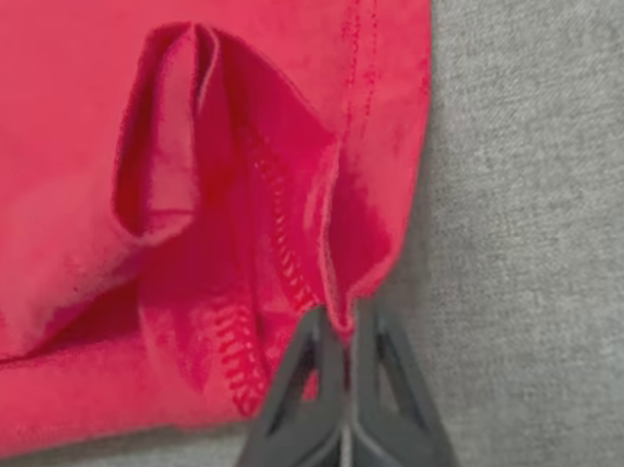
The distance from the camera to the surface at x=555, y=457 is 0.110 m.
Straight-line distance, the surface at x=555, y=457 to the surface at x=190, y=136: 0.084 m.
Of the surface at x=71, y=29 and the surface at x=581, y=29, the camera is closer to the surface at x=581, y=29.
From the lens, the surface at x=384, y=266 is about 0.127 m away.
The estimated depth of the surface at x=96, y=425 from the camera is 0.156 m.
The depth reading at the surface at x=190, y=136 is 0.133 m.
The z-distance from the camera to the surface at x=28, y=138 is 0.201 m.
